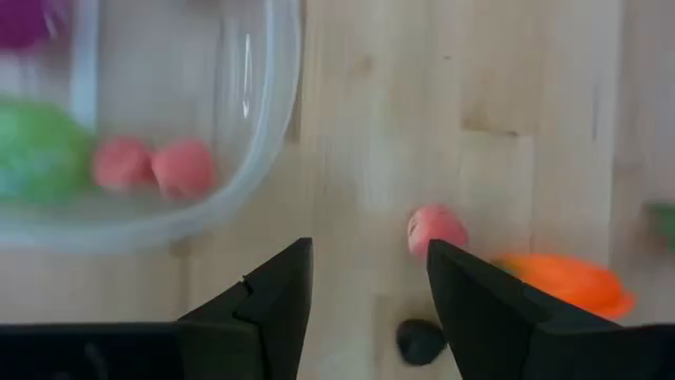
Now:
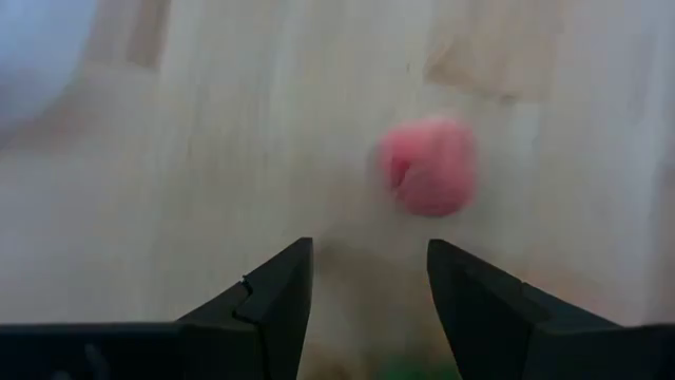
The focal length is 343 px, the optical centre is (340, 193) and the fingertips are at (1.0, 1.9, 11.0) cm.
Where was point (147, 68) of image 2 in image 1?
[293, 143]
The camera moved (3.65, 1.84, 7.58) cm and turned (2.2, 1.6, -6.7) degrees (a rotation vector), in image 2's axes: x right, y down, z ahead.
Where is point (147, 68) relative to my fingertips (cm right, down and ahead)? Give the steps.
Match in image 1: (293, 143)
Lens distortion: small
Without the rotation = (293, 143) rotated by (-2.2, -1.6, 6.7) degrees = (289, 150)
Disparity in x = 289 - 147 = 142 px
Pixels from centre = 289 - 340 = -51 px
Depth = (focal length * move right - pixels from centre * move ahead) / disparity = (343 * 3.65 - (-51) * 7.58) / 142 = (1251.95 - (-386.58)) / 142 = 1638.53 / 142 = 11.5 cm
Right of the camera ~ -6.6 cm
Down from the camera ~ -4.3 cm
Offset = (right, down, depth) - fingertips = (-6.6, -4.3, 11.5) - (1.0, 1.9, 11.0) = (-7.6, -6.2, 0.5) cm
Would the fingertips close on that exact spot? no
